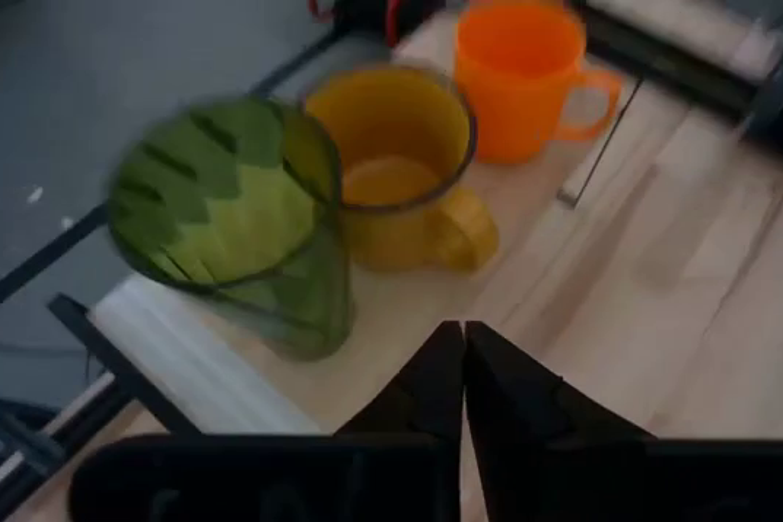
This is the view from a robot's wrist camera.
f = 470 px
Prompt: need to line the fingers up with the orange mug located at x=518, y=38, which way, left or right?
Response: right

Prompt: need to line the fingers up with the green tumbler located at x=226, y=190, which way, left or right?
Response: left

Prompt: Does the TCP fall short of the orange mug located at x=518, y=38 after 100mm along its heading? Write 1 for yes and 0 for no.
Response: 1

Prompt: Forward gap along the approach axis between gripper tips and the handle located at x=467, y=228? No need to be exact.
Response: roughly 16cm

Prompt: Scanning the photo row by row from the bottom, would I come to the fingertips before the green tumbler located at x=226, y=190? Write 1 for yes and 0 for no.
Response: 1

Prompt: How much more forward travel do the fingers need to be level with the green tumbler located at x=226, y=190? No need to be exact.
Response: roughly 13cm

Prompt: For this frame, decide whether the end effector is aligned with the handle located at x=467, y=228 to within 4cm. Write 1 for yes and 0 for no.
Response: 1

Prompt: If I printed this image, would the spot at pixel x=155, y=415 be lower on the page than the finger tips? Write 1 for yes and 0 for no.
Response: 1

